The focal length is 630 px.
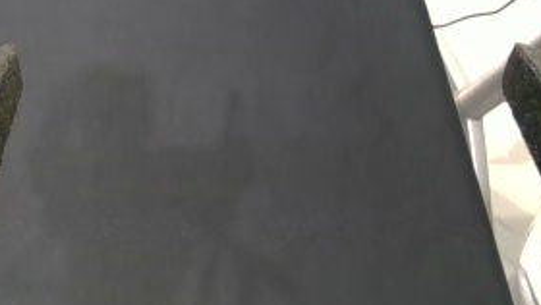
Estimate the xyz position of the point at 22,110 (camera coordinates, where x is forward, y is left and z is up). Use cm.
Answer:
(35.5, 14.6, 2.4)

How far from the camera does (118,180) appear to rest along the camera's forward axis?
0.357 m

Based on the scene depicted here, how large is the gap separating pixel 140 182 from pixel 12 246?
7.7cm

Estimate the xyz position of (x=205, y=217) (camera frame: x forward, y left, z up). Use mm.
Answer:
(363, 38, -36)

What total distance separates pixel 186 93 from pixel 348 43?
0.380 feet

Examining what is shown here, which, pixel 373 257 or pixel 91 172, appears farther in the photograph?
pixel 373 257

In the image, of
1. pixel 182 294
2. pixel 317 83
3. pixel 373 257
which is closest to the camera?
pixel 182 294

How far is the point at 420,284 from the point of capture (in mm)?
380

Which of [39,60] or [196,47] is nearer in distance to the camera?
[39,60]

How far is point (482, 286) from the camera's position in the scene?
1.278 feet

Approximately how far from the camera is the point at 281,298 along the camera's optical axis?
1.177ft

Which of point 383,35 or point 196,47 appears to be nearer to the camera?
point 196,47

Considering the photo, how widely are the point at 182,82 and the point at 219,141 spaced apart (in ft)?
0.146

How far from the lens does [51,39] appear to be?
1.224 ft

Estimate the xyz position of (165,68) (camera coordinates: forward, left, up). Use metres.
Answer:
(0.385, 0.066, 0.053)

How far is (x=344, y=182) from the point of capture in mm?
389

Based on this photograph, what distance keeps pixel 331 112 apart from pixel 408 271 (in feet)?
0.342

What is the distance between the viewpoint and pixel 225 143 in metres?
0.379

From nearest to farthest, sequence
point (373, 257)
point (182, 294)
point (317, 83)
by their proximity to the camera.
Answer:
1. point (182, 294)
2. point (373, 257)
3. point (317, 83)

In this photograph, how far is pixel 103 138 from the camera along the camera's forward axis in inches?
14.26

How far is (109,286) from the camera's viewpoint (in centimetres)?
33.8

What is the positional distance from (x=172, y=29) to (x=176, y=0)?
0.87 inches

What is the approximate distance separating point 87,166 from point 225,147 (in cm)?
8.2
